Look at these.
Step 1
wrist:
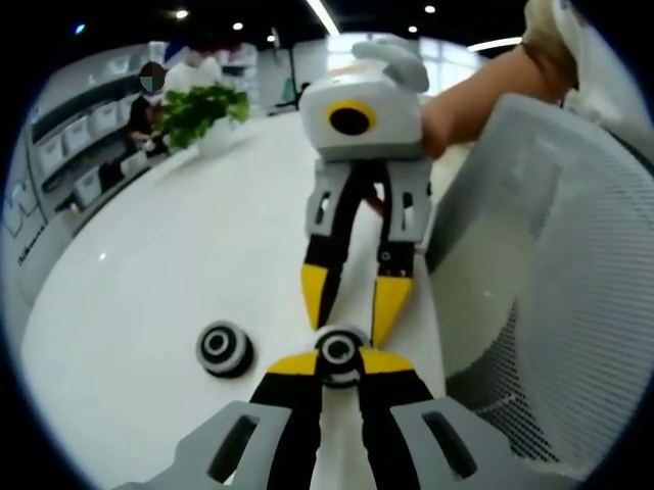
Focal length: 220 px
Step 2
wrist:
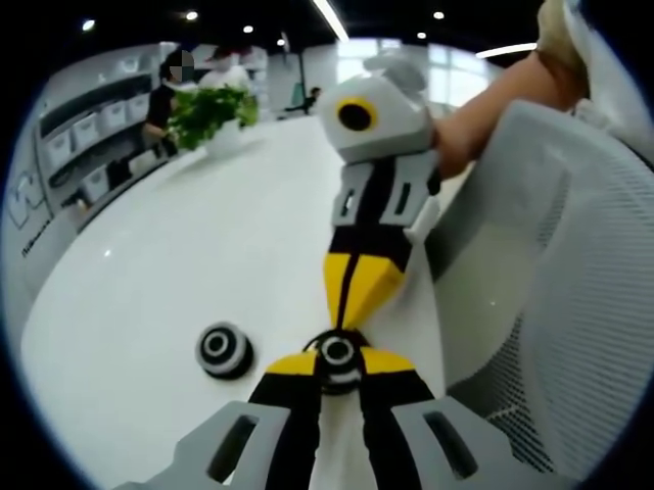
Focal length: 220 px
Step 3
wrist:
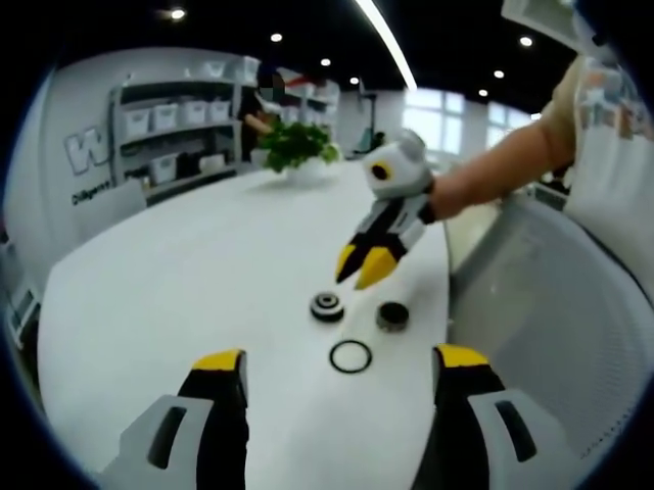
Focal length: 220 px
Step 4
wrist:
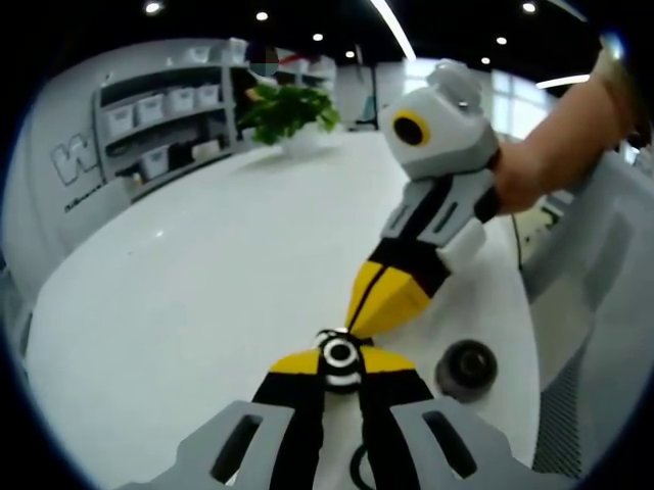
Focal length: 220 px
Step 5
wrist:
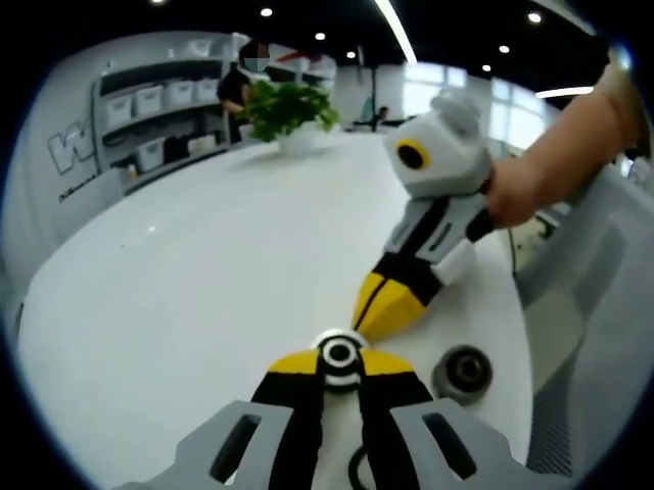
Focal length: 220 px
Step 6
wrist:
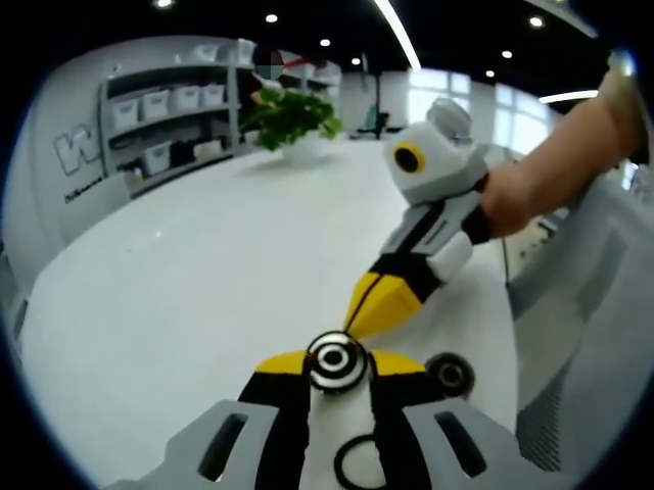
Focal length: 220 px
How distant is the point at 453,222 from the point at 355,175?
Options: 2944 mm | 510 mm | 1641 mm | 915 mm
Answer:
510 mm
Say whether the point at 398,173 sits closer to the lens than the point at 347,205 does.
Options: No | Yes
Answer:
Yes
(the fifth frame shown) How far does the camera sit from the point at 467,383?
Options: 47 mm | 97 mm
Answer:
97 mm
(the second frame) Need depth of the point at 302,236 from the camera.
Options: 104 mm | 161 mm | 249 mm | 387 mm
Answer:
249 mm
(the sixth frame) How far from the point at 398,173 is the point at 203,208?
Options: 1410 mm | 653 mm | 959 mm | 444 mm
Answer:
444 mm
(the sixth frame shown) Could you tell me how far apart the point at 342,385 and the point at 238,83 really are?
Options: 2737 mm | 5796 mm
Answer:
2737 mm
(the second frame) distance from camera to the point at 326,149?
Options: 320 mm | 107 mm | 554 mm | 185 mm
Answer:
554 mm
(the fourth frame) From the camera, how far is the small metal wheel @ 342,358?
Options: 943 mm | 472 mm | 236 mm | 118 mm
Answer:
118 mm
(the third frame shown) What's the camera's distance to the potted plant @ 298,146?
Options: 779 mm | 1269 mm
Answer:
779 mm
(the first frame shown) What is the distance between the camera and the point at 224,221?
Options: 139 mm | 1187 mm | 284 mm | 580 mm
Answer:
284 mm
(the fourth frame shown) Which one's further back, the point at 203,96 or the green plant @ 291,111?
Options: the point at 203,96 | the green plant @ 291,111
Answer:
the point at 203,96
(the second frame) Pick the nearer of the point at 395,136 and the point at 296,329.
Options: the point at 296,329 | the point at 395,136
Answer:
the point at 395,136
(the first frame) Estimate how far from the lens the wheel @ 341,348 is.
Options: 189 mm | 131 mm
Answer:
131 mm
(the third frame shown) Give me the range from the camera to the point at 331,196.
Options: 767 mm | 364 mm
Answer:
767 mm
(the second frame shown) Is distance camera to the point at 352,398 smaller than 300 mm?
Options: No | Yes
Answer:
Yes
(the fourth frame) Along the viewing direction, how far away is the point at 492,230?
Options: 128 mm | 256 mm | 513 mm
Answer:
256 mm
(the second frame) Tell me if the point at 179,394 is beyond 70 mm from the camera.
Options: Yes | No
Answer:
Yes
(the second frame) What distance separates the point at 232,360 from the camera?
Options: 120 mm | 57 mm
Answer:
120 mm
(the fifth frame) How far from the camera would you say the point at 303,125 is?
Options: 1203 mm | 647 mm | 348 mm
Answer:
647 mm
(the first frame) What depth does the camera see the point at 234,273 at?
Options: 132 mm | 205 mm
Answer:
205 mm
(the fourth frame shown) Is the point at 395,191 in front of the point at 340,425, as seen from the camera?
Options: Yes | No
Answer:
No
